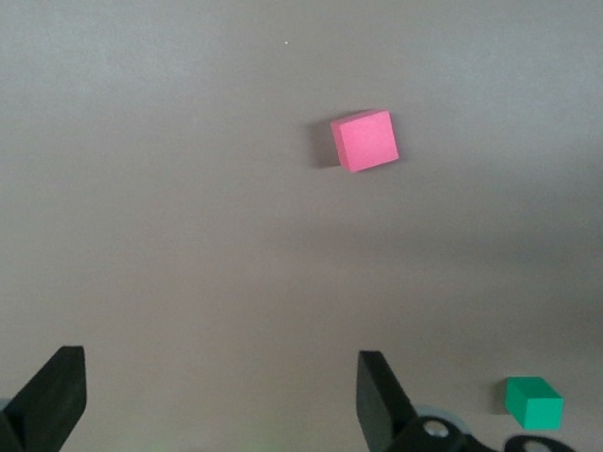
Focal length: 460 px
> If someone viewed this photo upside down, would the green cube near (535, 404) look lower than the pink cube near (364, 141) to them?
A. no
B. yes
A.
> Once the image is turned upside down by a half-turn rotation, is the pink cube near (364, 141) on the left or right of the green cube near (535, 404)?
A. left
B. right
B.
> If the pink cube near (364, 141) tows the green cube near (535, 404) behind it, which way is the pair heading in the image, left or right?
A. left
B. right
A.
